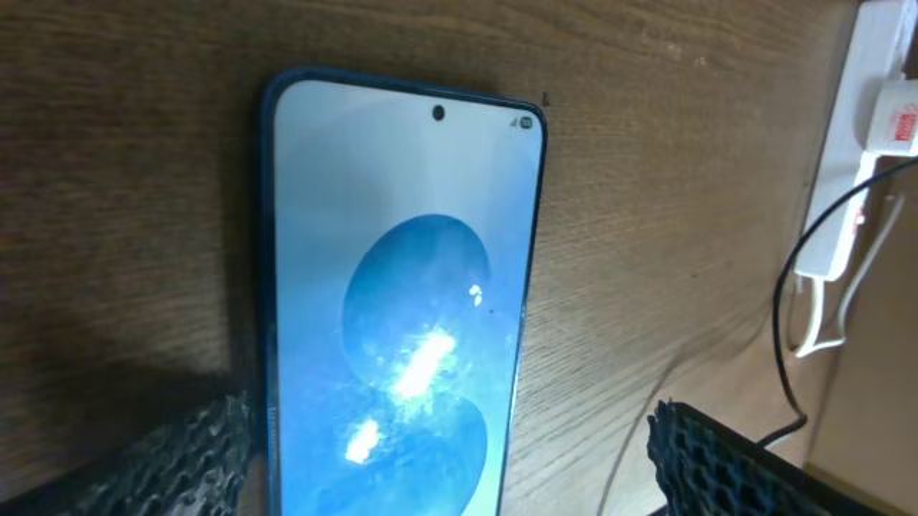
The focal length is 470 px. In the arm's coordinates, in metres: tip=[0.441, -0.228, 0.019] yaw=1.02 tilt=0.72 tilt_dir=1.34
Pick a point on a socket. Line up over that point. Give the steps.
Socket: at (872, 99)
Where the gripper would land: (391, 378)
Gap right in the image ≈ 0.394 m
Gap up in the image ≈ 0.090 m
Image right, in the arm's axes = (cos(yaw), sin(yaw)) = (cos(1.02), sin(1.02)) = (0.523, 0.852)
Image up, in the arm's axes = (-sin(yaw), cos(yaw)) = (-0.852, 0.523)
Move = gap right · image right + gap up · image up = 0.394 · (0.523, 0.852) + 0.090 · (-0.852, 0.523) = (0.129, 0.383) m
Goal = tip + move = (0.441, -0.228) + (0.129, 0.383) = (0.570, 0.155) m
Distance to move = √(0.129² + 0.383²) = 0.404 m
Lined up before the move (within 0.02 m)? 0.404 ≥ 0.02, so no
